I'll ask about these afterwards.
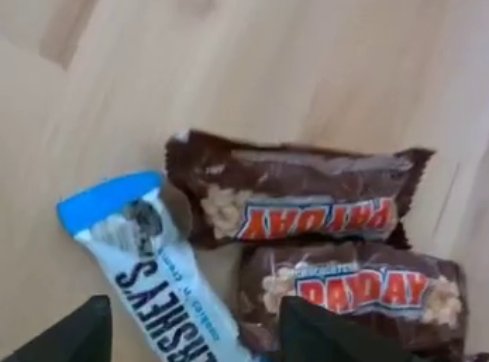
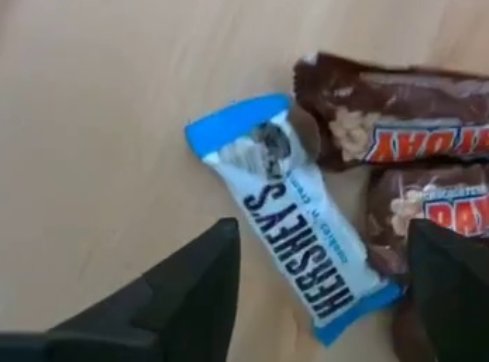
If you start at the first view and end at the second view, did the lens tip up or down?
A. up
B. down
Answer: B
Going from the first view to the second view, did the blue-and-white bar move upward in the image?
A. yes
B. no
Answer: A
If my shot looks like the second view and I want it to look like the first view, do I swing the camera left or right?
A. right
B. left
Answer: A
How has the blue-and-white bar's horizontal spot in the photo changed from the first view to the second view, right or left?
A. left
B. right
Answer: B
